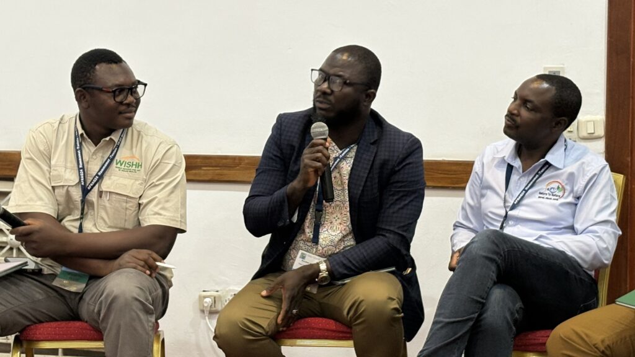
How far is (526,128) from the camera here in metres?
6.22

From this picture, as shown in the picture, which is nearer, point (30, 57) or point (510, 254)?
point (510, 254)

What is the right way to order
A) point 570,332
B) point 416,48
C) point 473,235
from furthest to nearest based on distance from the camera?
point 416,48, point 473,235, point 570,332

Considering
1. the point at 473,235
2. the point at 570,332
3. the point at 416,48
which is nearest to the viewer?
the point at 570,332

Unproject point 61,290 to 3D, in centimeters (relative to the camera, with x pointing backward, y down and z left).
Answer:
(-601, 43, 97)

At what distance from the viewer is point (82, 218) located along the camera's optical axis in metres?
6.17

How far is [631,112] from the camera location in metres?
7.18

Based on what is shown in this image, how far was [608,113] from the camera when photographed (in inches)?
284

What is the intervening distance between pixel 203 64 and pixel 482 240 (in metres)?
2.88

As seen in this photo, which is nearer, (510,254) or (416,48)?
(510,254)

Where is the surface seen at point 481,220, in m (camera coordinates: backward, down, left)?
(-6.49, 0.17, -0.68)

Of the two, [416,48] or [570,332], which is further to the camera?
[416,48]

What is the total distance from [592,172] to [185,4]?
2713mm

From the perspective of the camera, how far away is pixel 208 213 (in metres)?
8.10

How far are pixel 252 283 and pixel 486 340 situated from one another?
120 centimetres

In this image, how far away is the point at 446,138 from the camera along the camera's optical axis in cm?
757

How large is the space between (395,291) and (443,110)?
203 cm

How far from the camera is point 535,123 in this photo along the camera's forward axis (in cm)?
621

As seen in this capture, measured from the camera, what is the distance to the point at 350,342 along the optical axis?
578 centimetres

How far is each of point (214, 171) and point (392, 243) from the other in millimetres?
2137

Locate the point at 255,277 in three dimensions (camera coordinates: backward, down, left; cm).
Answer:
(-638, 40, 25)

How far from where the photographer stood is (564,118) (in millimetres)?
6297

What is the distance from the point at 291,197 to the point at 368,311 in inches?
23.2
